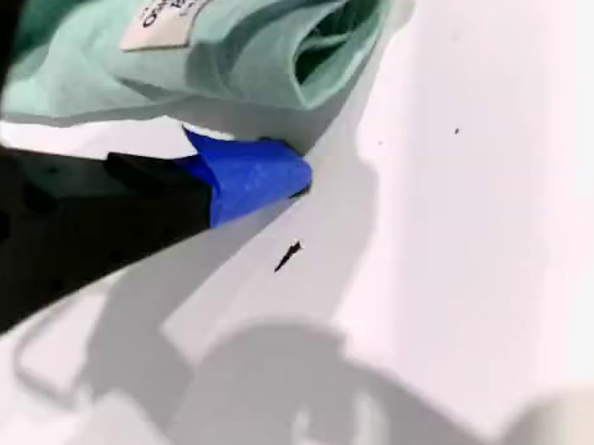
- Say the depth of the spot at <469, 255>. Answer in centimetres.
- 7.1 cm
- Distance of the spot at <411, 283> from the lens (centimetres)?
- 7.6 cm
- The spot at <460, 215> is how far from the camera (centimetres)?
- 7.3 cm
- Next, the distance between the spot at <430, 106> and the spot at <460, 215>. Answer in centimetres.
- 1.8 cm
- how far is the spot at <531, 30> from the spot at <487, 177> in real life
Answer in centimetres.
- 2.2 cm
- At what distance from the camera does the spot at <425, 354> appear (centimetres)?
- 7.3 cm
